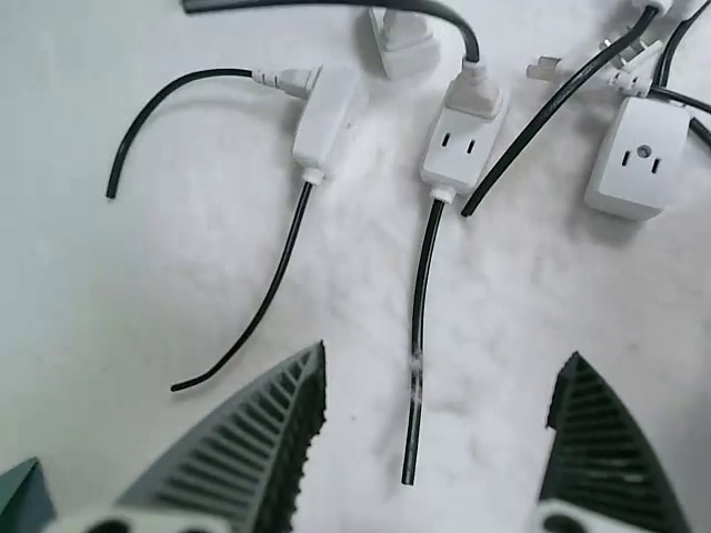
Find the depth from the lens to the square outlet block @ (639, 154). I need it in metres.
0.201 m
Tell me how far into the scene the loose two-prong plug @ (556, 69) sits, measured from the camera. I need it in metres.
0.227 m
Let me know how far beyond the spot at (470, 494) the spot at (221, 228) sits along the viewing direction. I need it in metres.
0.033 m
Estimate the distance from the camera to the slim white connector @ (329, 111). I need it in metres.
0.223 m
